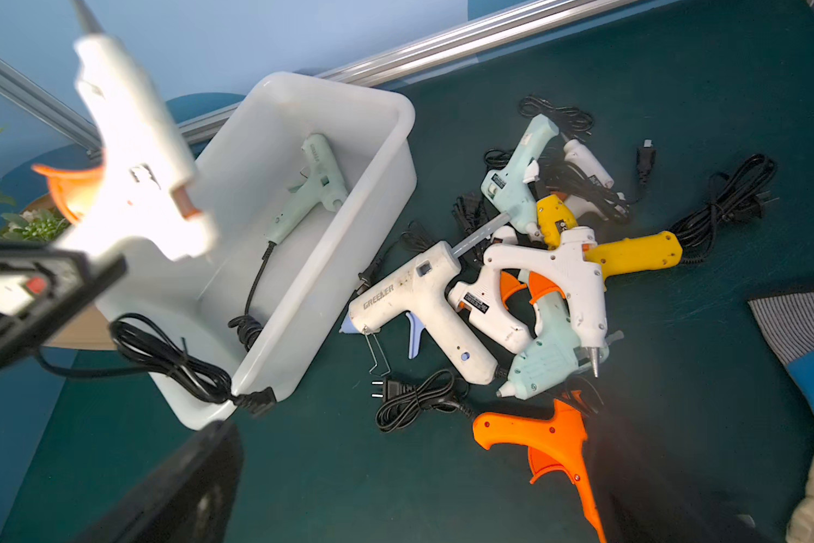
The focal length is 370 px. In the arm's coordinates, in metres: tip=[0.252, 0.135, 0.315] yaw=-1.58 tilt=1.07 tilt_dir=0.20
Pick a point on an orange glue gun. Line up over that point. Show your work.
Orange glue gun: pixel (556, 436)
Where the gripper would land: (527, 476)
Gap right in the picture ≈ 0.031 m
Gap up in the picture ≈ 0.028 m
Picture right, in the arm's axes = (cos(yaw), sin(yaw)) = (cos(-1.58), sin(-1.58)) = (-0.009, -1.000)
Picture up, in the arm's axes = (-sin(yaw), cos(yaw)) = (1.000, -0.009)
Move = gap right × picture right + gap up × picture up = 0.031 × (-0.009, -1.000) + 0.028 × (1.000, -0.009) = (0.028, -0.031) m
Target = tip + move = (0.252, 0.135) + (0.028, -0.031) = (0.280, 0.104) m
Distance to move = √(0.028² + (-0.031)²) = 0.042 m
Lined up already (within 0.02 m)? 0.042 ≥ 0.02, so no
